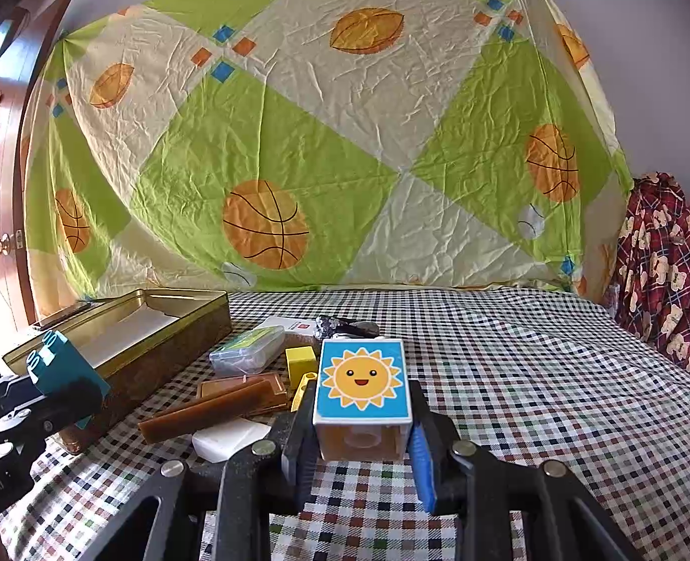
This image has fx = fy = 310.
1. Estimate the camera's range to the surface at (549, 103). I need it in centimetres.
Somewhere near 44.1 centimetres.
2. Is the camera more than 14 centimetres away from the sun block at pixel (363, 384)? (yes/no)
No.
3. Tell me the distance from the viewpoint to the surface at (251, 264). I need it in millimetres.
That's 535 millimetres.
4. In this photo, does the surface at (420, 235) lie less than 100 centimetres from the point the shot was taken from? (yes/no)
Yes.
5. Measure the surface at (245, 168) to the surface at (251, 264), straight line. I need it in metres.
I'd say 0.171 metres.
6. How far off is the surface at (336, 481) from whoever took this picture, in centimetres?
The camera is 15.2 centimetres from the surface at (336, 481).
